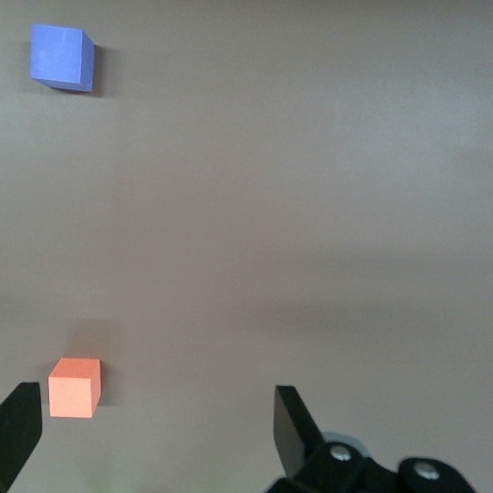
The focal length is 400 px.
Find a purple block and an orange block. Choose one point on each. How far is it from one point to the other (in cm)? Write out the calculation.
Purple block: pixel (63, 58), depth ≈ 46.4 cm
Orange block: pixel (74, 388), depth ≈ 56.2 cm
Gap across the image ≈ 42.3 cm
Depth gap = 56.2 - 46.4 = 9.8 cm
Distance = sqrt(gap across the image^2 + depth gap^2) = sqrt(42.3^2 + 9.8^2) = 43.4 cm
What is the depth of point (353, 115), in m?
0.537
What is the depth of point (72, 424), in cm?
63.9
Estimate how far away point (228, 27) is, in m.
0.512
